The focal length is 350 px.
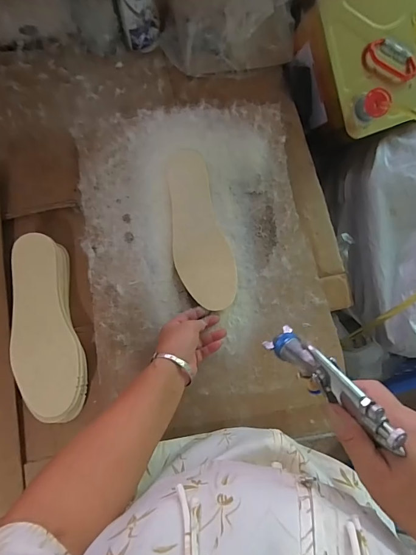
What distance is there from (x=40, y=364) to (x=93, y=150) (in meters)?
0.354

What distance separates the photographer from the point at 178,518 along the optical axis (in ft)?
0.756

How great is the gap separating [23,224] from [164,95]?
34.4cm

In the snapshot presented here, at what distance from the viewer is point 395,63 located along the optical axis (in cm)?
60.2

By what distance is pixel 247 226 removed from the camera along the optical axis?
587 mm

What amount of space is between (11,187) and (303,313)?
0.526 meters

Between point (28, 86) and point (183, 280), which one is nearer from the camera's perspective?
point (183, 280)

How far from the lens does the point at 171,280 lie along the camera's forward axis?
0.562 metres

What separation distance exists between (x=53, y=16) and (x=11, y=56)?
134 mm

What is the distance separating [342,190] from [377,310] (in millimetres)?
261

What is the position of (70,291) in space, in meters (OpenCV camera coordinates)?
(-0.224, 0.022, 0.569)

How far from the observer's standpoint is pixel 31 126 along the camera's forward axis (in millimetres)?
621

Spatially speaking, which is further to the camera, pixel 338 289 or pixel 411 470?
pixel 338 289

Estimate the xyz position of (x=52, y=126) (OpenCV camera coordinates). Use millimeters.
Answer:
(-275, -266, 619)

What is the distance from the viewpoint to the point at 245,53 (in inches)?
26.18

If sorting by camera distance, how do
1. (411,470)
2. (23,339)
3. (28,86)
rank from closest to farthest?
1. (411,470)
2. (23,339)
3. (28,86)

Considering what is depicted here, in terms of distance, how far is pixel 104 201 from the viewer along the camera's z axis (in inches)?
22.67

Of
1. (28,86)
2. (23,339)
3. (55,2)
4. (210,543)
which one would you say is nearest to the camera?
(210,543)

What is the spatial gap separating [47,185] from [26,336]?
0.254 m

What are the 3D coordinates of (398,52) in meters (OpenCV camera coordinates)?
(0.323, -0.381, 0.594)

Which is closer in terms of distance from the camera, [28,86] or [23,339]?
[23,339]

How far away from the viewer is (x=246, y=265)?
1.888 feet

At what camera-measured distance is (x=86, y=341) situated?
561 millimetres
